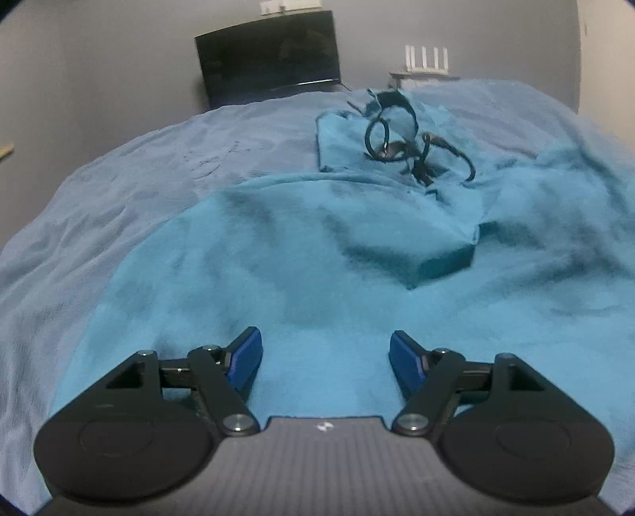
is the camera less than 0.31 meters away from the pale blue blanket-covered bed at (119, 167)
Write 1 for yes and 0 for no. 0
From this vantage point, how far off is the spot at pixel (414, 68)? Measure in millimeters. ~1575 millimeters.
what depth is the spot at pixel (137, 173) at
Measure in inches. ~21.1 inches.
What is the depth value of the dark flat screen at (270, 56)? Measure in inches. ~54.3 inches.
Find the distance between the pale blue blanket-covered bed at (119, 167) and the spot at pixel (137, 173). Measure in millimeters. ~173 millimeters.
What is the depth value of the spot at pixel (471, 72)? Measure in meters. ~1.570 meters.
